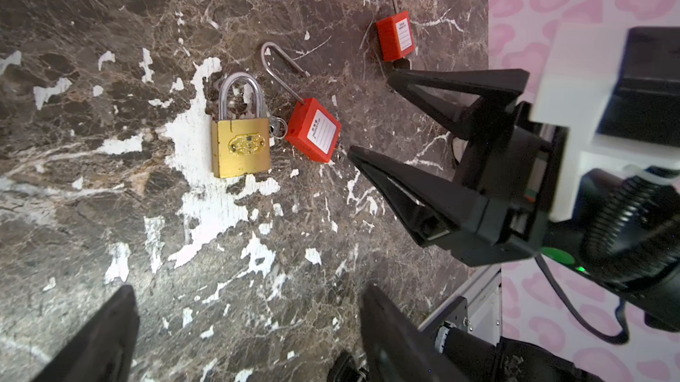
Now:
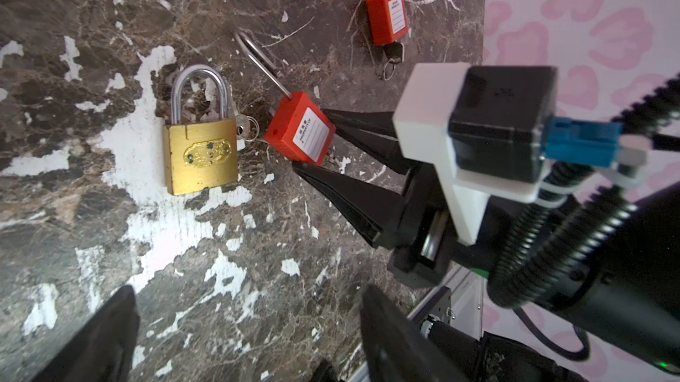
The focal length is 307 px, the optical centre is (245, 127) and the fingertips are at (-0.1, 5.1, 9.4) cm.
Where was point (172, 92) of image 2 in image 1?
[219, 94]
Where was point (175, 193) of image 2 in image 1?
[221, 176]
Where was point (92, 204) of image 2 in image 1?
[157, 181]
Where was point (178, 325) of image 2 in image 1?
[219, 295]
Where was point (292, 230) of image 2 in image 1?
[314, 222]
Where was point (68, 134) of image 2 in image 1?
[142, 124]
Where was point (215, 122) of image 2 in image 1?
[253, 119]
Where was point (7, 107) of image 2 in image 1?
[103, 100]
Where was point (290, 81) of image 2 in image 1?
[311, 90]
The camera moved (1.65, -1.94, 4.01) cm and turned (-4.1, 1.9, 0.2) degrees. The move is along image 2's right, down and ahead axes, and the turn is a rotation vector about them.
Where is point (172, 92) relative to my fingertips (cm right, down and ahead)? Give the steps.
Match in image 1: (219, 94)
Lens distortion: small
With the camera's turn undone = (219, 94) rotated by (4.1, -1.9, -0.2) degrees = (208, 72)
Parallax in x = 208 − 172 = 36 px
Pixels from centre = 208 − 245 = -37 px
Depth = (focal length × move right − pixels from centre × move ahead) ÷ parallax = (307 × 1.65 − (-37) × 4.01) ÷ 36 = (506.55 − (-148.37)) ÷ 36 = 654.92 ÷ 36 = 18.2 cm
Right of the camera ≈ -4.4 cm
Down from the camera ≈ -1.9 cm
From the fingertips = (right, down, depth) − fingertips = (-4.4, -1.9, 18.2) − (-0.1, 5.1, 9.4) = (-4.3, -7.0, 8.8) cm
Would the fingertips close on that exact spot? no
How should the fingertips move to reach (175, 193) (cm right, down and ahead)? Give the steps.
Match in image 1: (221, 176)
Lens distortion: small
With the camera's turn undone = (221, 176) rotated by (4.1, -1.9, -0.2) degrees = (211, 154)
Parallax in y = 154 − 193 = -39 px
Pixels from centre = 154 − 127 = 27 px
Depth = (focal length × move down − pixels from centre × move ahead) ÷ parallax = (307 × (-1.94) − 27 × 4.01) ÷ (-39) = (-595.58 − 108.27) ÷ (-39) = -703.85 ÷ (-39) = 18.0 cm
Right of the camera ≈ -4.1 cm
Down from the camera ≈ 3.6 cm
From the fingertips = (right, down, depth) − fingertips = (-4.1, 3.6, 18.0) − (-0.1, 5.1, 9.4) = (-4.0, -1.5, 8.6) cm
Would the fingertips close on that exact spot? no
